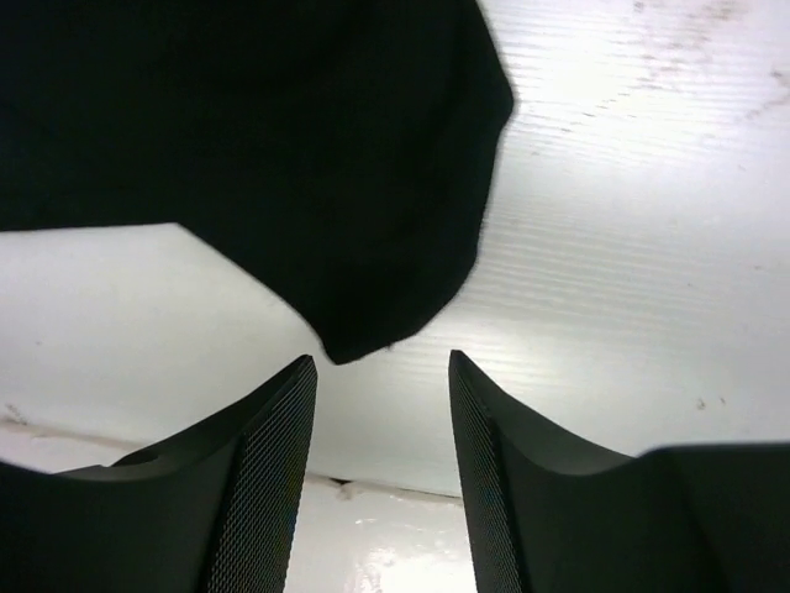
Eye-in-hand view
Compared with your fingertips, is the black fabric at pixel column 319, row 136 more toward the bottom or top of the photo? top
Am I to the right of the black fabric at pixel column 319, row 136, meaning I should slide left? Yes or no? yes
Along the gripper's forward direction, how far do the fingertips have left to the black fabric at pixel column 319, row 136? 12.7 centimeters
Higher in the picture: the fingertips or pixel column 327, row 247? pixel column 327, row 247
